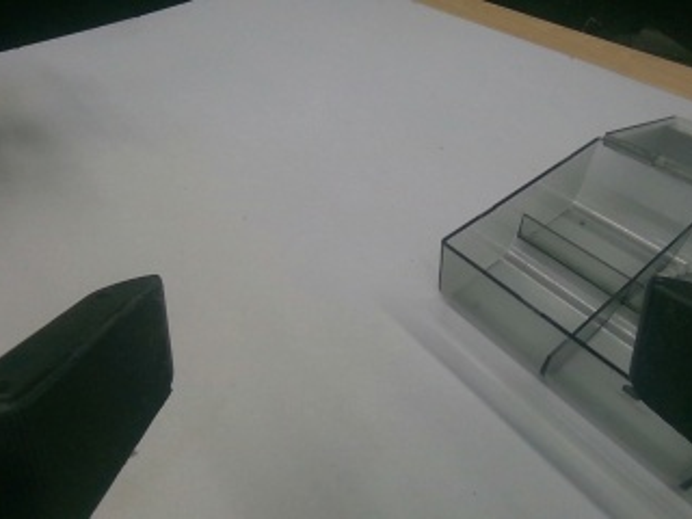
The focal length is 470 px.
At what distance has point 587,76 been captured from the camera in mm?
384

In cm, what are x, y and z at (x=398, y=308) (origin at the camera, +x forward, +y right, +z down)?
(23.6, 2.7, 2.4)

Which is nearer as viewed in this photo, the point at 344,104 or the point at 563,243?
the point at 563,243

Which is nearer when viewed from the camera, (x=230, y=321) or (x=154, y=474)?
(x=154, y=474)

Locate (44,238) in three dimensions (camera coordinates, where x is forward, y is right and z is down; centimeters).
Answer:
(28.6, -18.4, -1.3)

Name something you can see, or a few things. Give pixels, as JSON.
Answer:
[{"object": "box", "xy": [606, 293]}]

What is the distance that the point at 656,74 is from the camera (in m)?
0.41

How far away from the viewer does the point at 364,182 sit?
1.008ft

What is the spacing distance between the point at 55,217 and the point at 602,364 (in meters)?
0.31

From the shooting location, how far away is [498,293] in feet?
0.62

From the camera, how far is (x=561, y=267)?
0.787 feet

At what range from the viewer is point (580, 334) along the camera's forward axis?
0.19 m

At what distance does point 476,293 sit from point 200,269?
0.15 meters

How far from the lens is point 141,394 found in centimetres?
7.8

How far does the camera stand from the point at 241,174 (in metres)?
0.32

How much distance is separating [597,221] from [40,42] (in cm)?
59.2

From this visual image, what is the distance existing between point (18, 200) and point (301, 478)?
0.894 ft
